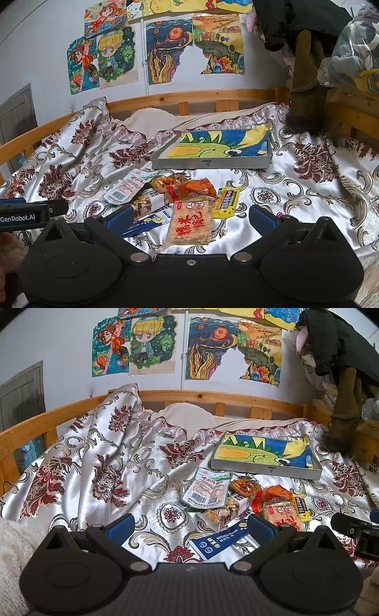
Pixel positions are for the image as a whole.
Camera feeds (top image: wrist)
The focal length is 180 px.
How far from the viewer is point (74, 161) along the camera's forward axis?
0.54 metres

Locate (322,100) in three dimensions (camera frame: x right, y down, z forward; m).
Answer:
(0.424, -0.204, 0.432)

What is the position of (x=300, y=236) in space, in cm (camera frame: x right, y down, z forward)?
(5.6, 3.7, 7.3)

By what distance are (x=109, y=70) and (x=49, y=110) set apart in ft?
2.02

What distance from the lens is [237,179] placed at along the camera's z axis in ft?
1.43

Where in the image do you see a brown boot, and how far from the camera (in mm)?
[304, 95], 441 mm

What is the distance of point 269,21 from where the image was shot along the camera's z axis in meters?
0.41

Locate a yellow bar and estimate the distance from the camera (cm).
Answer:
(226,199), 36.4 cm

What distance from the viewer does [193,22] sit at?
0.73m

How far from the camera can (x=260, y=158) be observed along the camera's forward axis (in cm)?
42.3

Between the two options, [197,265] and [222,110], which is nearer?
[197,265]

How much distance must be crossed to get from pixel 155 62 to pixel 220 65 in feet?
1.15

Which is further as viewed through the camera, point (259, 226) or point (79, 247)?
point (259, 226)

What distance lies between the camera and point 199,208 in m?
0.33

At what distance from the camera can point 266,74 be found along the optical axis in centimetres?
82.3

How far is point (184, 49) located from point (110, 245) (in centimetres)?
97.6

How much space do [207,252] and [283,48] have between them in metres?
0.73

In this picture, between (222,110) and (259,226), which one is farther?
(222,110)

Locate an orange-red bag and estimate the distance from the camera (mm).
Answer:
[193,186], 378 mm

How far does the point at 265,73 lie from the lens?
2.687 feet
